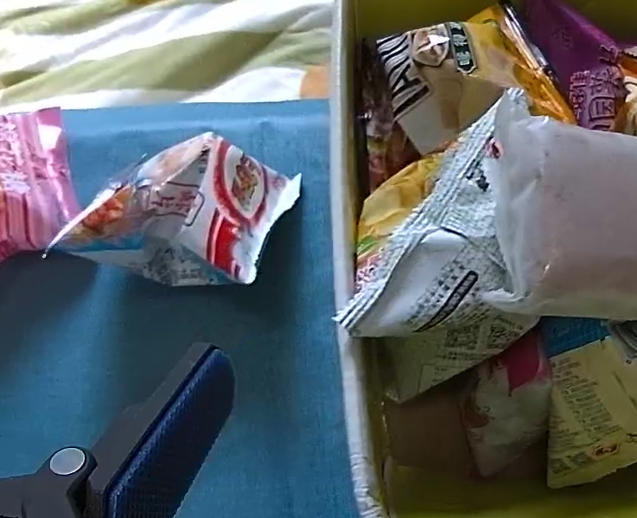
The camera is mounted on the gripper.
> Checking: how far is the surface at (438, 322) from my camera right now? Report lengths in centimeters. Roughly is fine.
About 18 centimeters from the camera.
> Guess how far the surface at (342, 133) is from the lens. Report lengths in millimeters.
It's roughly 211 millimeters from the lens.
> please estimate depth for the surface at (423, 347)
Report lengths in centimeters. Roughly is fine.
Its depth is about 22 centimeters.
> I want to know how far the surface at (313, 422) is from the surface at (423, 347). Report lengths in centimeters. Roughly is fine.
That's roughly 10 centimeters.
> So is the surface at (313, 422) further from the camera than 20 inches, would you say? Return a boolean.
false
